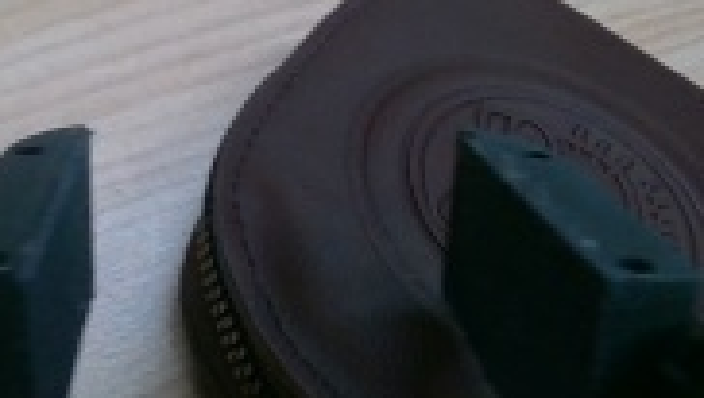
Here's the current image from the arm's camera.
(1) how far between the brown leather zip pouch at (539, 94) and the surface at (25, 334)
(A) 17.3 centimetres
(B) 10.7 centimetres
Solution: B
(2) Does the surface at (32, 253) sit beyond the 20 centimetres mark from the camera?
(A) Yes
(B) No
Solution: B
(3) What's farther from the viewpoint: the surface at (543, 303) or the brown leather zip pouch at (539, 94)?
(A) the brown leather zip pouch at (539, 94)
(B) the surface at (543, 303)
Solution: A
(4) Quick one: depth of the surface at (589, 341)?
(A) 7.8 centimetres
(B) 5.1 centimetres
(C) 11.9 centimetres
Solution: A
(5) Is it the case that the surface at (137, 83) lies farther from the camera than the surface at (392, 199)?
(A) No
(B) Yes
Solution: B
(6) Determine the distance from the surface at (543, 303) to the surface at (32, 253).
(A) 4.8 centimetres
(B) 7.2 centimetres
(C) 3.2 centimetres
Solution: A
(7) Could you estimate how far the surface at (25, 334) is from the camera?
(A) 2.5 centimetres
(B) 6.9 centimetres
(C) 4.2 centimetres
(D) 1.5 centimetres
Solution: B
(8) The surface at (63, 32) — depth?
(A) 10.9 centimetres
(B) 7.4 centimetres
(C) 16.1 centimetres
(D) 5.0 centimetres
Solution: C
